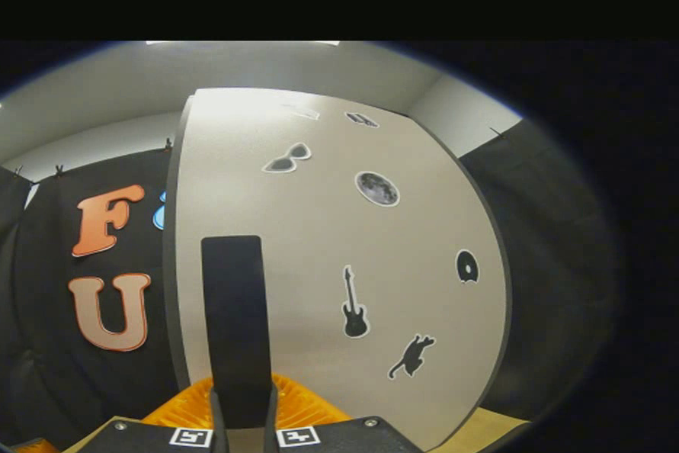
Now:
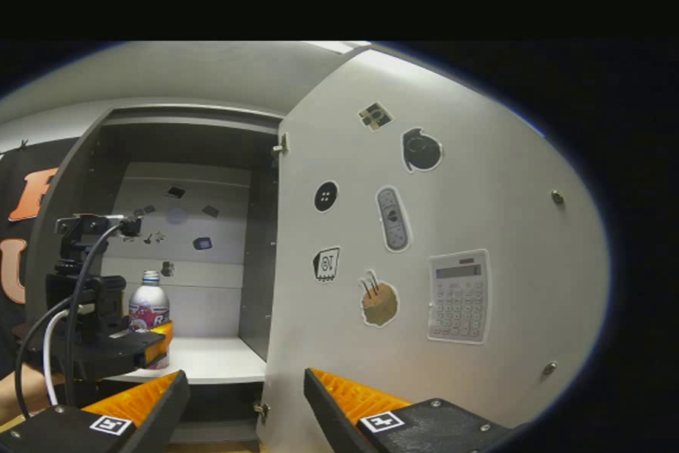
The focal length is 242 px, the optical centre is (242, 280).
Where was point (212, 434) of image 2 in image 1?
hidden
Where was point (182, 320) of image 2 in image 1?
hidden
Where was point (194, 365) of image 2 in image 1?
hidden
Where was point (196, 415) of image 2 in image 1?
hidden
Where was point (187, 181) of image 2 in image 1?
hidden
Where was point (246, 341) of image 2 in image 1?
hidden
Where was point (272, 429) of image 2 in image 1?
hidden
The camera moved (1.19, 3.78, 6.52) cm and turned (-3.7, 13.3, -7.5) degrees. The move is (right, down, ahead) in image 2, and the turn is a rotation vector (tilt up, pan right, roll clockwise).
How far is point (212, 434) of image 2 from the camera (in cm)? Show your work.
Match in image 1: hidden, so can't triangulate
Depth: about 45.0 cm
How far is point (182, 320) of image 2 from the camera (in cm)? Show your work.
Match in image 1: hidden, so can't triangulate
Depth: about 64.4 cm
